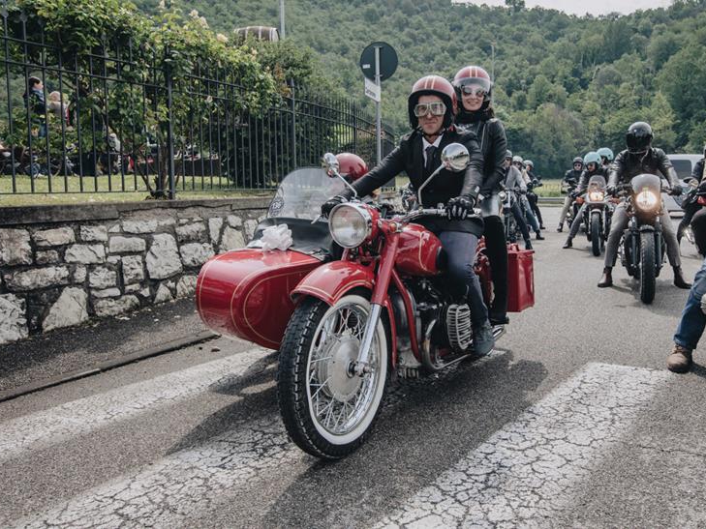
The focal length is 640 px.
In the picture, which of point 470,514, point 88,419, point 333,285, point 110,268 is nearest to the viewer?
point 470,514

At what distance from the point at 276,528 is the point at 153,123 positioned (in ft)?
19.2

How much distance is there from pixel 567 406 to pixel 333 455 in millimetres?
1569

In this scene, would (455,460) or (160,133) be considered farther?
(160,133)

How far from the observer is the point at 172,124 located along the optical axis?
7.53 metres

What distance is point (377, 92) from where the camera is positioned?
952 cm

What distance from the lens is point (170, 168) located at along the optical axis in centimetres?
737

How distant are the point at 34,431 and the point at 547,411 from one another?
2.98 meters

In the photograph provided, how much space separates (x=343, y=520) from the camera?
2.58 meters

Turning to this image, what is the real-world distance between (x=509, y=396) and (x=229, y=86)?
5.77 meters

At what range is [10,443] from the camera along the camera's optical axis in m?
3.53

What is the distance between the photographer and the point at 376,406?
3.39 meters

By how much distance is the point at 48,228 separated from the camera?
18.8ft

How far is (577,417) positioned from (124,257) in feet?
15.3

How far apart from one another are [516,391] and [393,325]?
1.13 metres

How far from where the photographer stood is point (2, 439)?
3.59 meters

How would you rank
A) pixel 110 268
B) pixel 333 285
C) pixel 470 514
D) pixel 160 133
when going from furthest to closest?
pixel 160 133 → pixel 110 268 → pixel 333 285 → pixel 470 514

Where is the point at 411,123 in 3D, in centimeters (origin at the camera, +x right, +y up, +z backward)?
(41, 99, -445)

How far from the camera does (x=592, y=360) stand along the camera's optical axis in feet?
15.6

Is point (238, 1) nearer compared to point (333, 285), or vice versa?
point (333, 285)

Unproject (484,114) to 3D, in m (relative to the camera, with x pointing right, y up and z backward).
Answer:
(1.05, 1.19, -5.02)

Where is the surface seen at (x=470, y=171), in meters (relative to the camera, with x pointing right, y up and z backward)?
(0.76, 0.60, -4.12)

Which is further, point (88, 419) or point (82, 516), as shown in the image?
point (88, 419)
